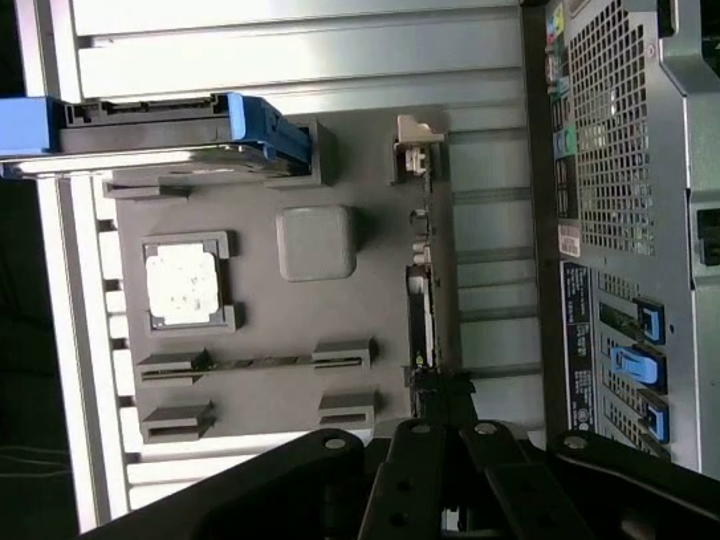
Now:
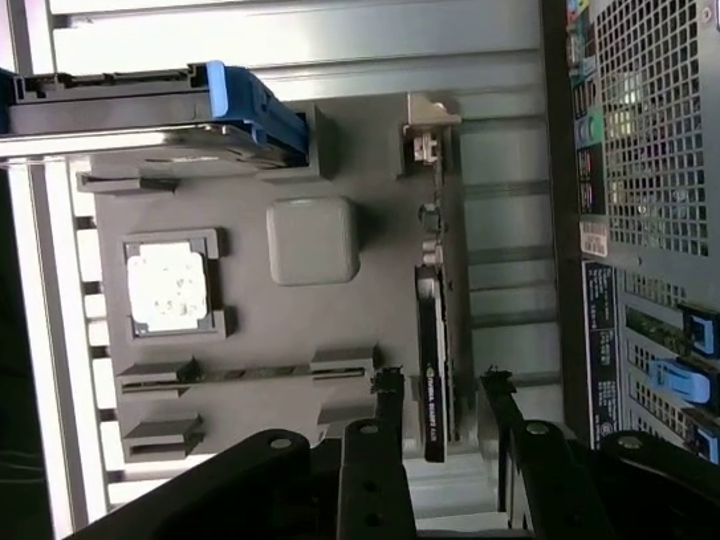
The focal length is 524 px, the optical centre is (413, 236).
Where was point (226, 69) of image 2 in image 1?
[243, 99]
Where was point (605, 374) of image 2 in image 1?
[581, 364]
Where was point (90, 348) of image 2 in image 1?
[111, 340]
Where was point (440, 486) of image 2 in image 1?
hidden
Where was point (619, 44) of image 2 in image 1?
[587, 68]
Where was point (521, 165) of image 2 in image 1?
[506, 173]
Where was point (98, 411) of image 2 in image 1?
[118, 398]
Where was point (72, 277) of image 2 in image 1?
[94, 275]
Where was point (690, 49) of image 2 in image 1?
[639, 79]
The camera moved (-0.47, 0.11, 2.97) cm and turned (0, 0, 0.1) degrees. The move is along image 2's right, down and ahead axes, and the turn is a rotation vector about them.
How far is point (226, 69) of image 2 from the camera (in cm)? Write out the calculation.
Same point in image 1: (243, 99)
Lens distortion: small
Without the rotation = (243, 99) rotated by (0, 0, -0.1) degrees = (243, 99)
Parallax in y = 99 - 69 = 30 px
Pixels from centre = 99 - 236 = -137 px
Depth = (focal length · move down - pixels from centre · move ahead) / parallax = (524 · 0.11 - (-137) · 2.97) / 30 = (57.64 - (-406.89)) / 30 = 464.53 / 30 = 15.5 cm
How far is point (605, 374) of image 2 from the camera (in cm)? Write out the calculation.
Same point in image 1: (581, 364)
Lens distortion: small
Without the rotation = (581, 364) rotated by (0, 0, -0.1) degrees = (581, 364)
Parallax in x = 581 - 605 = -24 px
Pixels from centre = 581 - 413 = 168 px
Depth = (focal length · move right - pixels from centre · move ahead) / parallax = (524 · (-0.47) - 168 · 2.97) / (-24) = (-246.28 - 498.96) / (-24) = -745.24 / (-24) = 31.1 cm
